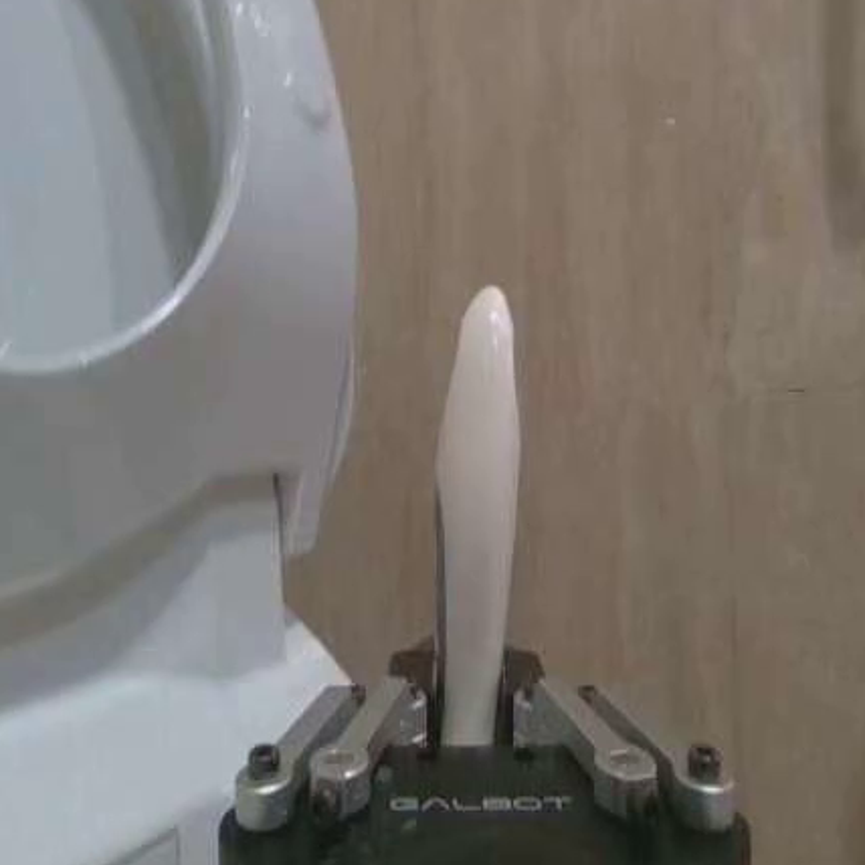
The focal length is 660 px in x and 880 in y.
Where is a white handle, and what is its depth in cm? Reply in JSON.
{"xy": [479, 421], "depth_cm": 16.7}
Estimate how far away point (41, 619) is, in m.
0.298
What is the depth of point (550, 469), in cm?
63.8
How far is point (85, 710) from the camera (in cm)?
31.1
